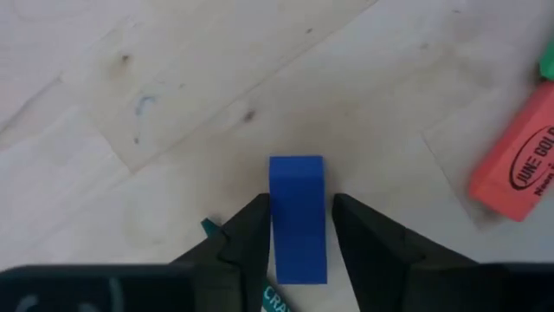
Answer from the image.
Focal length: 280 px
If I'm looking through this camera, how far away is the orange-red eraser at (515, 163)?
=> roughly 8.7 cm
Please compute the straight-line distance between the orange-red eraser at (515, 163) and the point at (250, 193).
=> roughly 8.5 cm
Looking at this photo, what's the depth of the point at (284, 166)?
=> roughly 9.3 cm
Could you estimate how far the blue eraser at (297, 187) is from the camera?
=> roughly 9.0 cm
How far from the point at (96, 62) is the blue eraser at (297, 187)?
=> roughly 7.9 cm
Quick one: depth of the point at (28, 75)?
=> roughly 9.6 cm
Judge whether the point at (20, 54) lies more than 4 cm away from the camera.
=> yes
